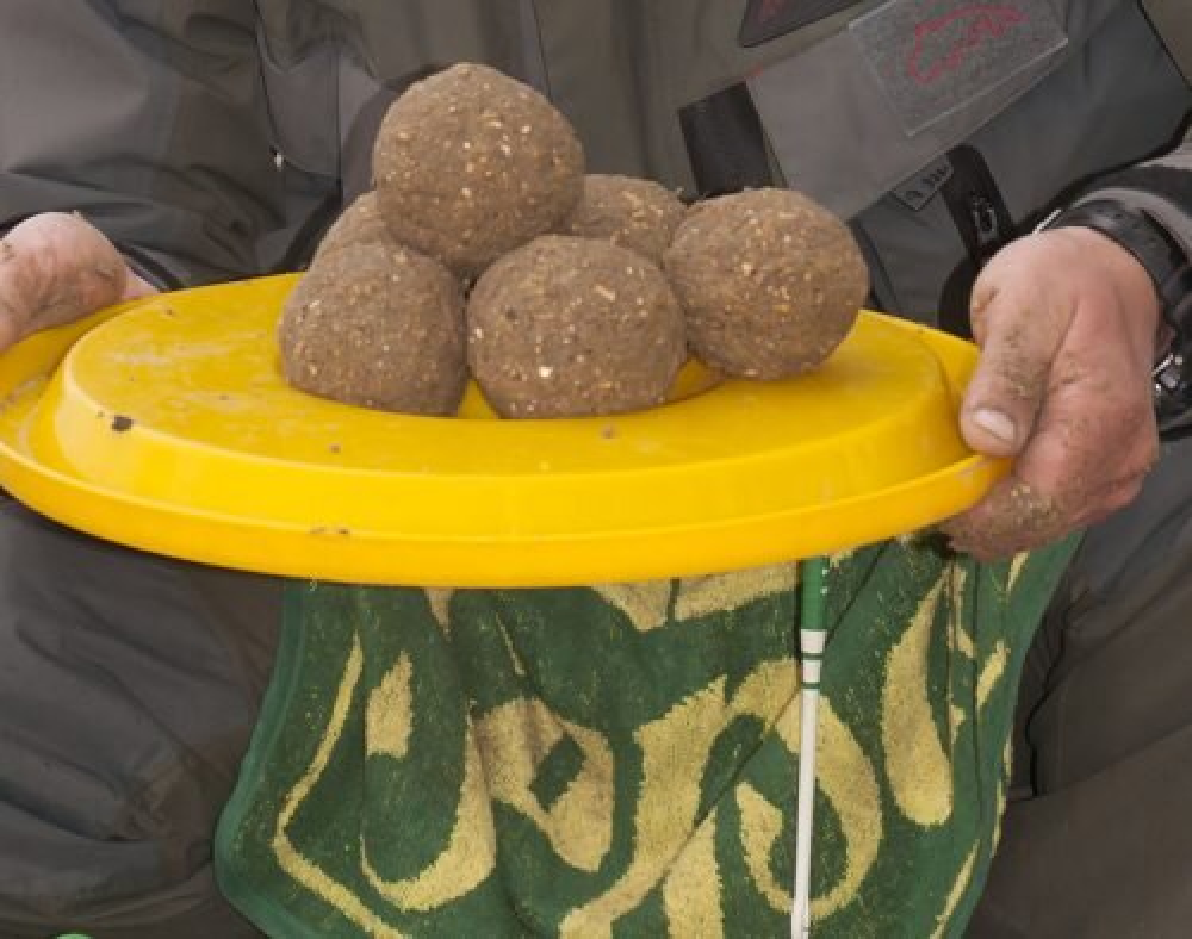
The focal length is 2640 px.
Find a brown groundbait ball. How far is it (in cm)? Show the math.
Pixel: (573, 330)
Endpoints: (468, 330), (683, 330)
Span in pixels = 683 - 468 = 215 px
Actual span ≈ 7.5 cm
Depth = focal length * actual span / span in pixels = 2640 * 7.5 / 215 = 92.1 cm
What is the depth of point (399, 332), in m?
0.933
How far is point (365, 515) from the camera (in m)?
0.862
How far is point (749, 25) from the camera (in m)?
1.216
